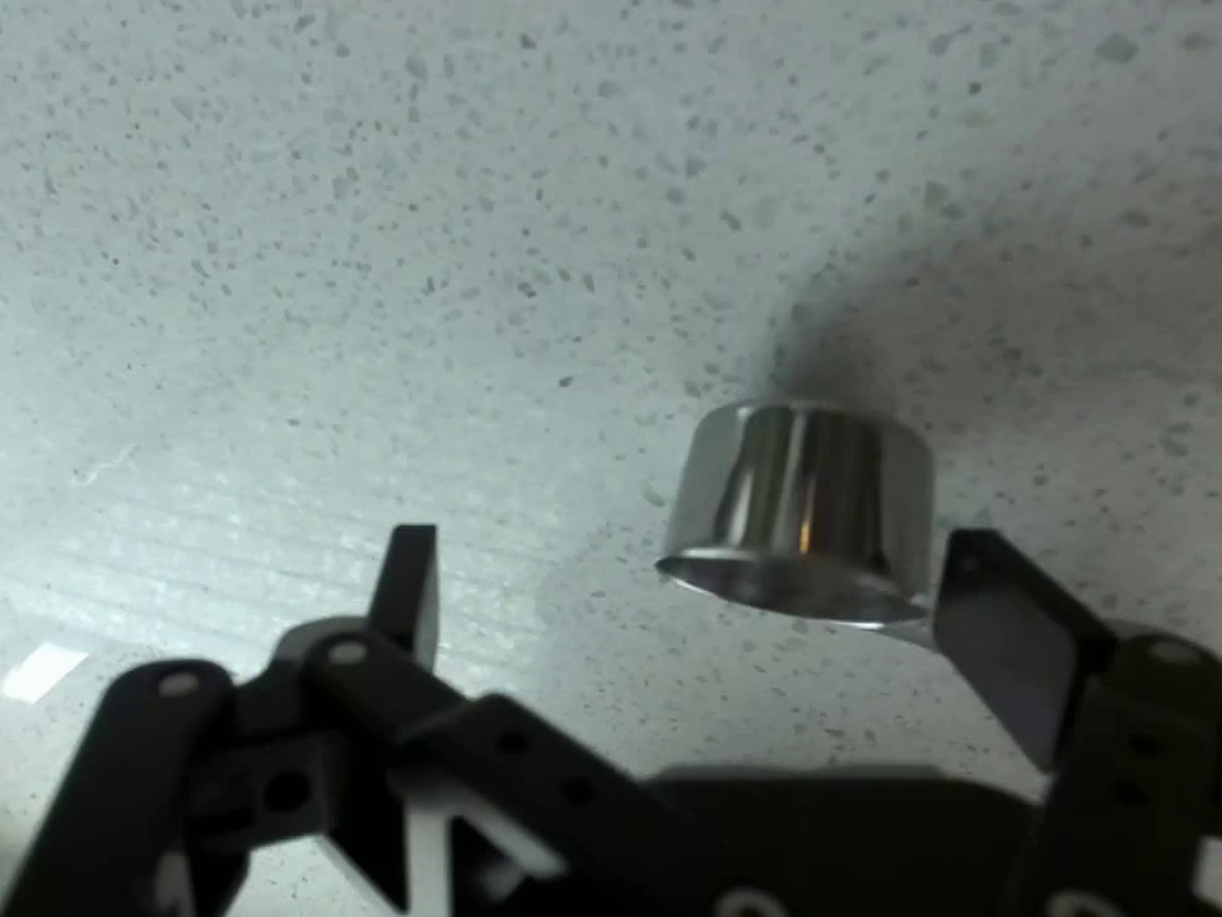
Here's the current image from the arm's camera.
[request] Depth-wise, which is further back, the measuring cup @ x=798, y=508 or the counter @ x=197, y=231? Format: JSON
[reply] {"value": "counter"}
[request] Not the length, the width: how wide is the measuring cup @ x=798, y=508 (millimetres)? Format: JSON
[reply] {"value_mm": 48}
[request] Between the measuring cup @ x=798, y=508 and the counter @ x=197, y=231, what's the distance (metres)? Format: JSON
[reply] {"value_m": 0.163}
